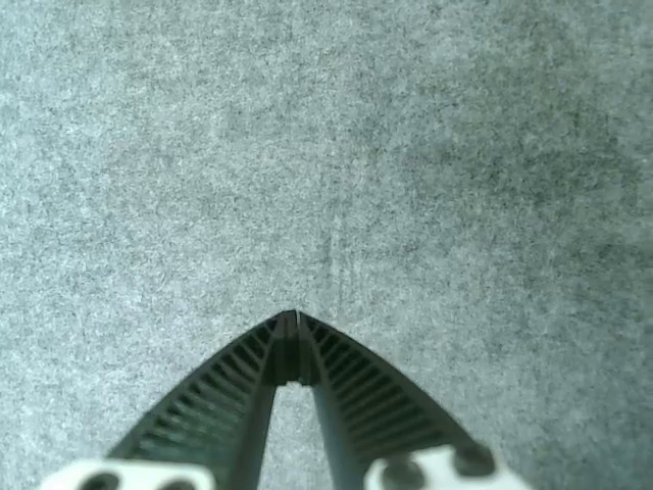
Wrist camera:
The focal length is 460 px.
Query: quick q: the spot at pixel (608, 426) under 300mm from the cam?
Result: yes
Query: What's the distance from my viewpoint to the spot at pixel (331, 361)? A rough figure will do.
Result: Somewhere near 109mm.
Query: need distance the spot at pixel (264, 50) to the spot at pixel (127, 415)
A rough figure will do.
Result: Straight line: 211mm.
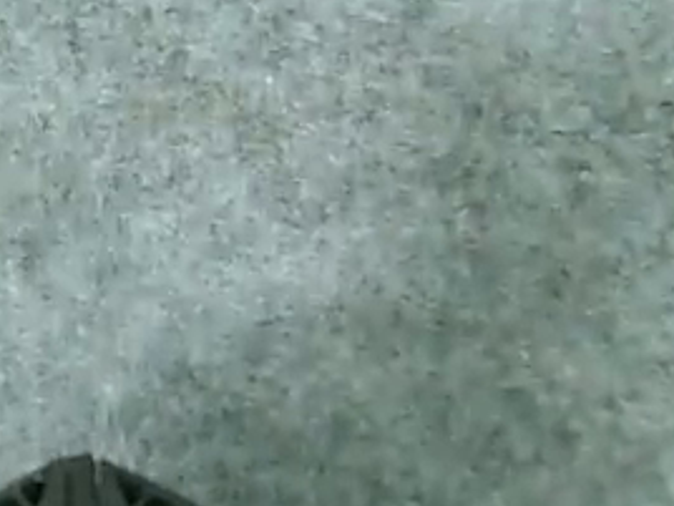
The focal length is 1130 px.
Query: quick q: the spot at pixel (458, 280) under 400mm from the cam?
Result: yes
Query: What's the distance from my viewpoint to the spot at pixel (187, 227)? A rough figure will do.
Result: Somewhere near 173mm.
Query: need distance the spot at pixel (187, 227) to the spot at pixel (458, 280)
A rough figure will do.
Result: Straight line: 41mm.
